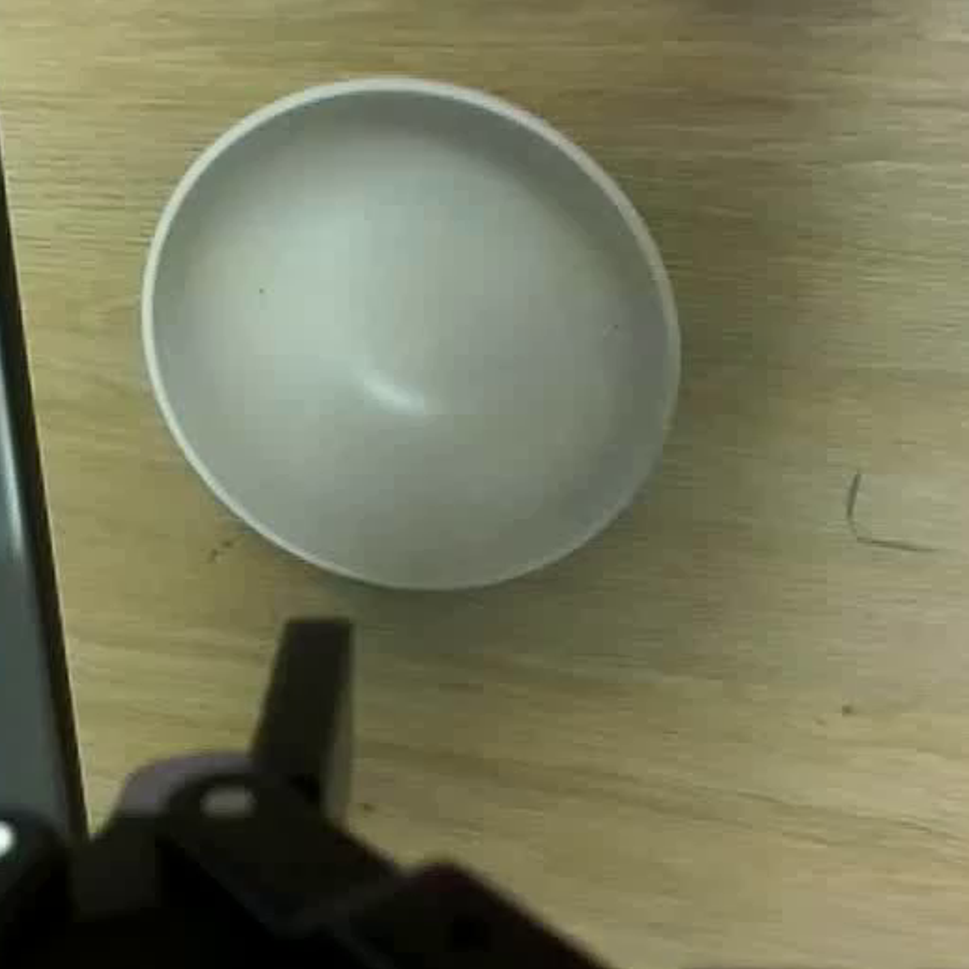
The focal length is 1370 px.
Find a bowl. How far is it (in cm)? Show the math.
Position in the image: (411, 331)
Edges: (410, 79), (410, 587)
Apparent size = 587 - 79 = 508 px
Real size ≈ 14.1 cm
Depth = focal length × real size / apparent size = 1370 × 14.1 / 508 = 38.0 cm
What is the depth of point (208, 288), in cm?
40.0
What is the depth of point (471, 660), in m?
0.494
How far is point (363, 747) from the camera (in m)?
0.526
